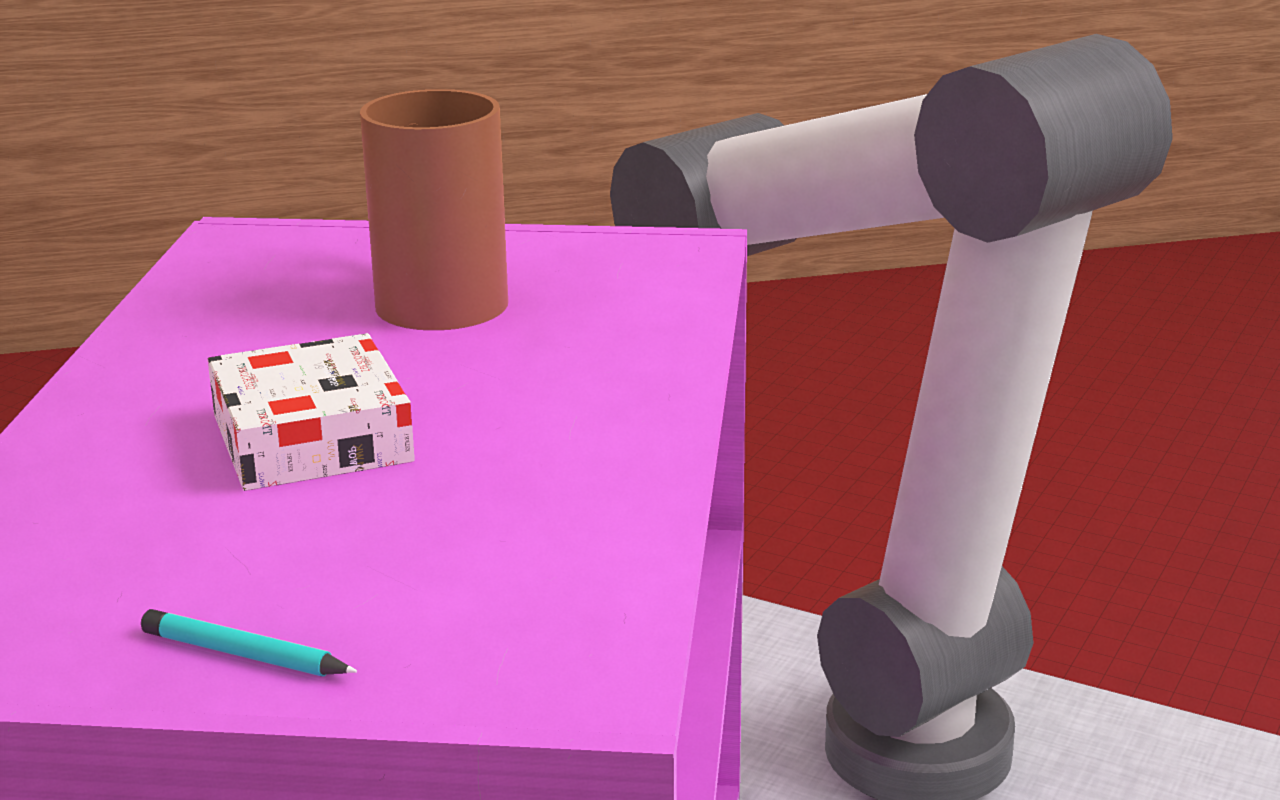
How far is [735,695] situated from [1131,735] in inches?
11.64

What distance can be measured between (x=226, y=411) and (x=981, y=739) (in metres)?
0.623

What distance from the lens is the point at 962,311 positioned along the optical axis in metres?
1.081

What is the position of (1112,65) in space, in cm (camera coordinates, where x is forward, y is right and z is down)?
(102.6, 25.5, -18.1)

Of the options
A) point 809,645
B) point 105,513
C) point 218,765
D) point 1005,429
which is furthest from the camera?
point 809,645

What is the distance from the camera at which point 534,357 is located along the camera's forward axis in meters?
0.922

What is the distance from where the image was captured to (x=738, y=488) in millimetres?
1140

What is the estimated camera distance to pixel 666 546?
0.753m

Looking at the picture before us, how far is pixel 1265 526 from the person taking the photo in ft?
10.555

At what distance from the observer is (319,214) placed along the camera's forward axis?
397.0cm

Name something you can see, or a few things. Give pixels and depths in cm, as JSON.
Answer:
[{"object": "box", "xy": [310, 411], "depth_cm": 80.1}]

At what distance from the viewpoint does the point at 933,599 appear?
1.180 metres

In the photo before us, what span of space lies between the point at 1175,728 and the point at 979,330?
392 millimetres

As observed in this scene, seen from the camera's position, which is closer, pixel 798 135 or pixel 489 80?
pixel 798 135

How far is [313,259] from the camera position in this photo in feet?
3.434

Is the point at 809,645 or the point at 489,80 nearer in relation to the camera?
the point at 809,645

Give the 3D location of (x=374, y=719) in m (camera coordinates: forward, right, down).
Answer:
(0.648, -0.091, 0.109)

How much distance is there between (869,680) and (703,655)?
225 mm
